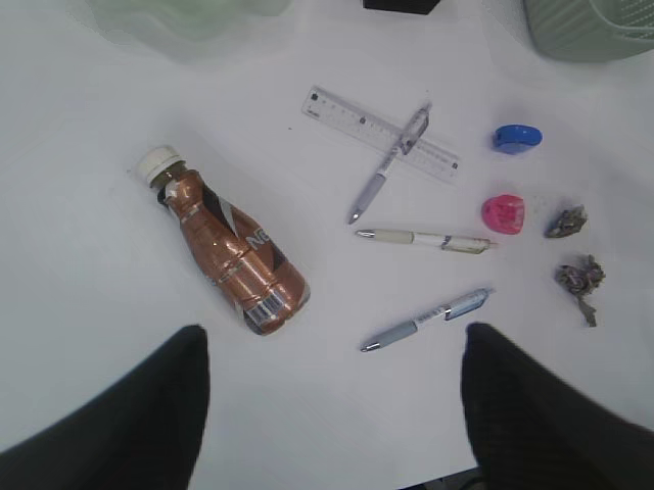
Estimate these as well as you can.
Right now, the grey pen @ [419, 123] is 40 centimeters from the gripper tips.
